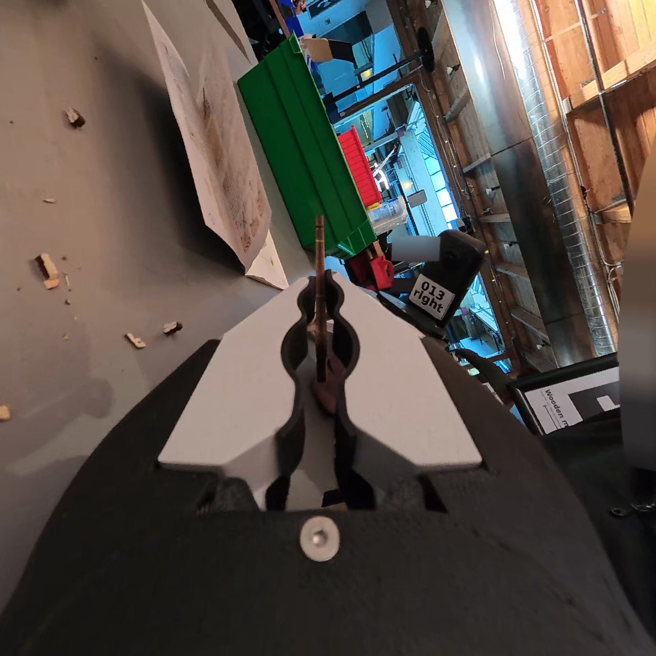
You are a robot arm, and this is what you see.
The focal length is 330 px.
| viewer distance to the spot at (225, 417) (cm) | 7.3 |
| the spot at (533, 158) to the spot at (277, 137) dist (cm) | 433.7 |
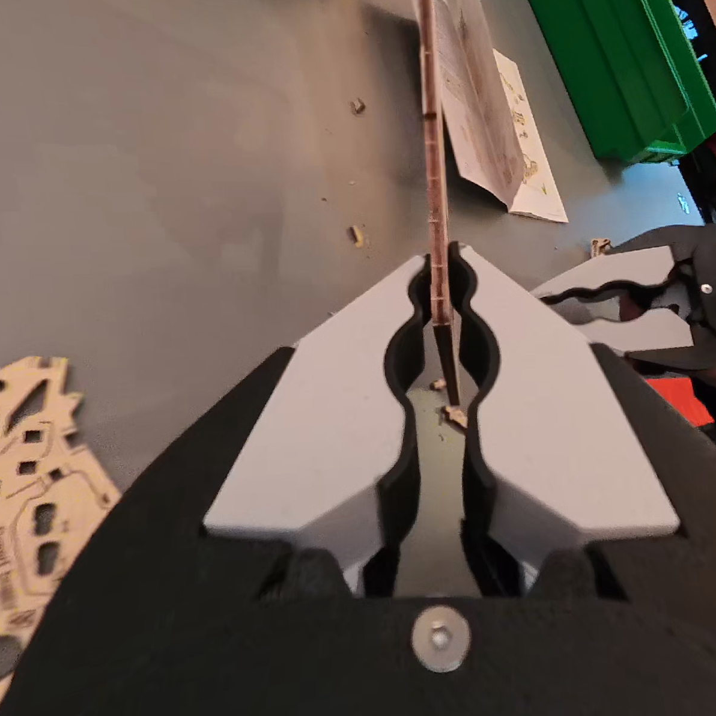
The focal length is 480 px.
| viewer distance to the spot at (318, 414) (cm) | 8.4 |
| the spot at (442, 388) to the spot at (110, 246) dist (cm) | 15.4 |
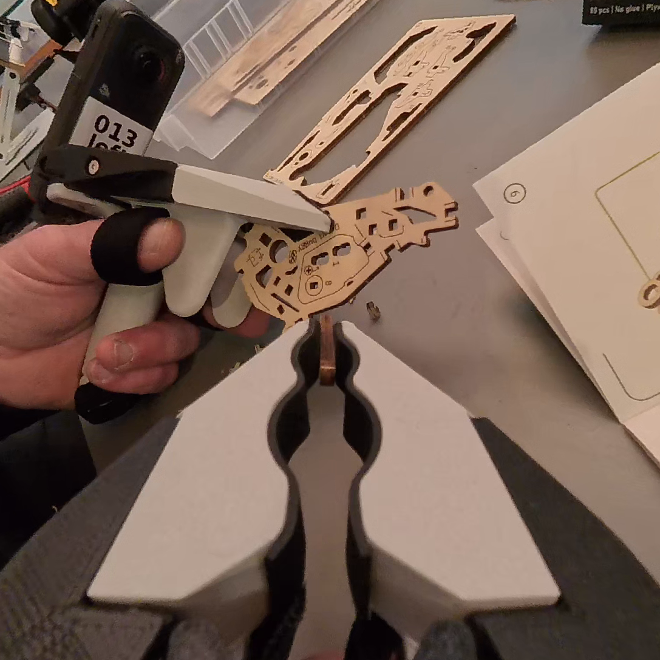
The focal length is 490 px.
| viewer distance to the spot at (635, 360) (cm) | 14.6 |
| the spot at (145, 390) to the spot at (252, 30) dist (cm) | 31.6 |
